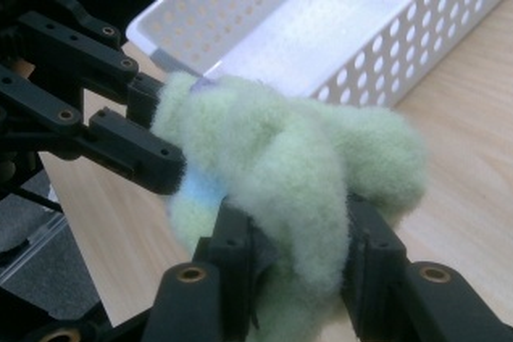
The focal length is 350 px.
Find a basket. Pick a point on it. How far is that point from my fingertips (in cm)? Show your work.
Where the fingertips would meet: at (286, 213), depth ≈ 11.2 cm
Basket: at (239, 34), depth ≈ 36.7 cm
Forward = object depth - fingertip depth = 36.7 - 11.2 = 25.5 cm
Right of the fingertips ≈ -2.9 cm
Down from the fingertips ≈ -17.3 cm
Distance = √(forward² + right² + down²) = √(25.5² + (-2.9)² + (-17.3)²) = 31.0 cm
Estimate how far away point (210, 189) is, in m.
0.095
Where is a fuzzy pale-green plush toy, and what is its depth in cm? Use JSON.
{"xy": [281, 152], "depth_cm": 7.7}
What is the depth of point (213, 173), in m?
0.093
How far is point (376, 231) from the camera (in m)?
0.075
